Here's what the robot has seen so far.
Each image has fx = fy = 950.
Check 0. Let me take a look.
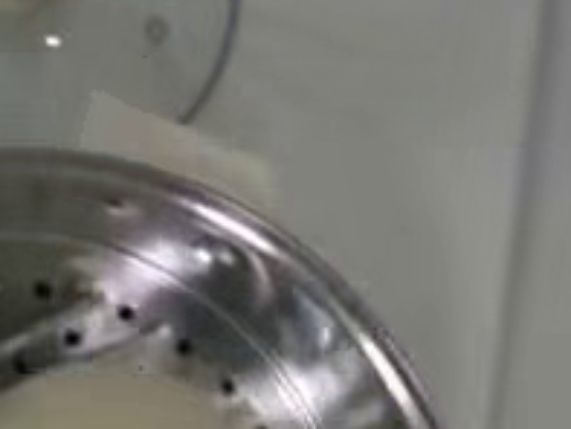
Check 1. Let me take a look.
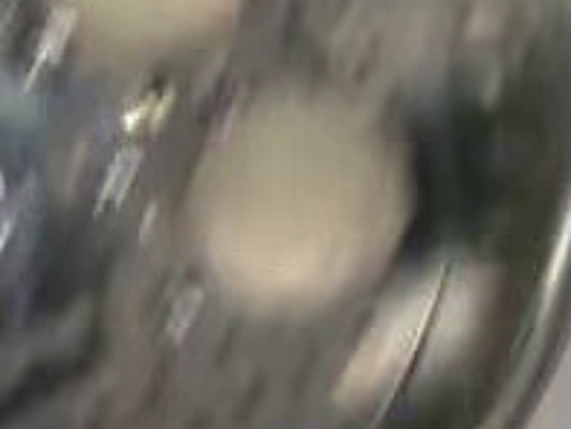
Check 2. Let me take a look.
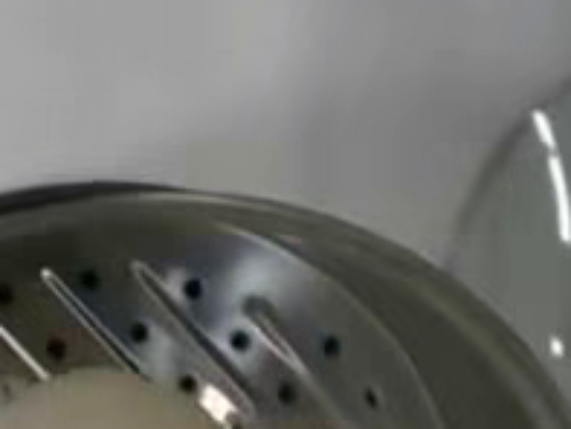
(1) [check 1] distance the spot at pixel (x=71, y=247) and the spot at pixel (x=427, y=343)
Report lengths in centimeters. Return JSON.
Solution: {"answer_cm": 11.9}
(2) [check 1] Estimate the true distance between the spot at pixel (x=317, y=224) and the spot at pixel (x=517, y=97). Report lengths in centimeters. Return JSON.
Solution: {"answer_cm": 7.1}
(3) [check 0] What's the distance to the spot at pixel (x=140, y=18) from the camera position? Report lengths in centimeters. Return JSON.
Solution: {"answer_cm": 58.5}
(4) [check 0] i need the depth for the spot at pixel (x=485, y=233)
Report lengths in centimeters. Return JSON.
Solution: {"answer_cm": 65.2}
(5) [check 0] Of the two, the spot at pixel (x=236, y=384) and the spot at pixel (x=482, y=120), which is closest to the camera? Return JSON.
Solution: {"answer": "spot at pixel (x=236, y=384)"}
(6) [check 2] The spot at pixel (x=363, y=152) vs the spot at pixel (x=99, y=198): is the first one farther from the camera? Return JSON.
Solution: {"answer": true}
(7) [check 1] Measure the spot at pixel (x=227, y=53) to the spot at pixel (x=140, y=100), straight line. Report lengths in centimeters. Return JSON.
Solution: {"answer_cm": 3.6}
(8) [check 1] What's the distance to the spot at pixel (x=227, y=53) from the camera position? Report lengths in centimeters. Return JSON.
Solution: {"answer_cm": 34.8}
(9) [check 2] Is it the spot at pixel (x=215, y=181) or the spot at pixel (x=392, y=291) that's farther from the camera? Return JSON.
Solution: {"answer": "spot at pixel (x=215, y=181)"}
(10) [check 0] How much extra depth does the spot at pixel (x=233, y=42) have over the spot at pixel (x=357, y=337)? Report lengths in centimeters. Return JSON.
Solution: {"answer_cm": 27.7}
